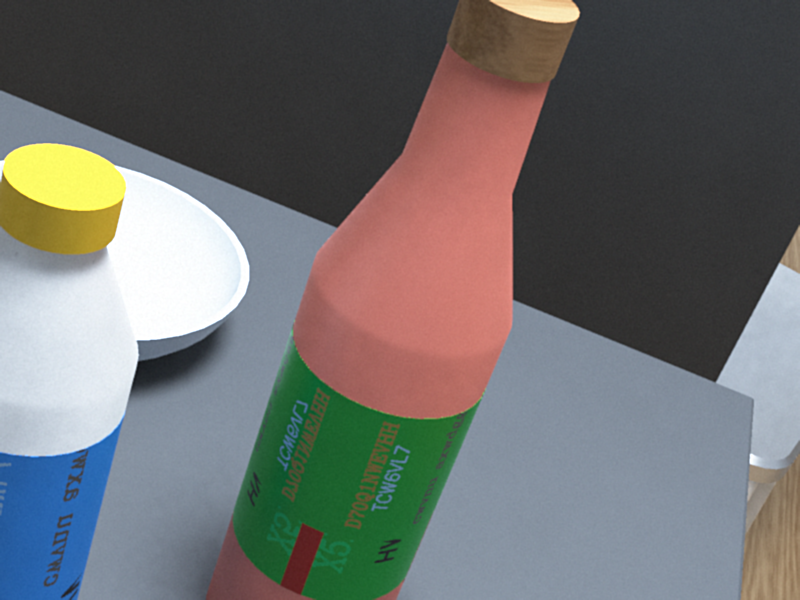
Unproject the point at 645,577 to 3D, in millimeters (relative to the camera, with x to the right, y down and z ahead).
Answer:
(96, 108, 554)

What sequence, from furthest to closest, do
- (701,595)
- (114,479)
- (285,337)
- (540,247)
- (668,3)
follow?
(540,247) > (668,3) > (285,337) > (701,595) > (114,479)

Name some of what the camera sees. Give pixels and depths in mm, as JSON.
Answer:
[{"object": "bottle", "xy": [397, 330], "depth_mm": 382}]

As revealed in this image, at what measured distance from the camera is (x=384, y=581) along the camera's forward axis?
43.9 cm

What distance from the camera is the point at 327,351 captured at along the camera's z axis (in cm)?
39.5

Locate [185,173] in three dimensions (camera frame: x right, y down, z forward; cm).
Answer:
(-10.6, -6.3, 70.3)

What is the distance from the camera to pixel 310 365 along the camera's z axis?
401 millimetres

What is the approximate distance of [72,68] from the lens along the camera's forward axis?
888 mm

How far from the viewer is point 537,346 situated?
0.670m

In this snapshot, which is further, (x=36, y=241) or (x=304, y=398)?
(x=304, y=398)

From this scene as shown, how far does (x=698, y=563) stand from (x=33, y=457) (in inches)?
12.05

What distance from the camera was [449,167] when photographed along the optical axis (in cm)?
37.1

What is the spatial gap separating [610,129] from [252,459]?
441 mm

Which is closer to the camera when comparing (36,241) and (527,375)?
(36,241)

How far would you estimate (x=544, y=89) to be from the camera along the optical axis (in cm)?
36.6

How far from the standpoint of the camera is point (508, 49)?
1.156 feet

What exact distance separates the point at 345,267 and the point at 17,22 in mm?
566

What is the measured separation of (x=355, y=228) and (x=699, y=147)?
1.517 feet
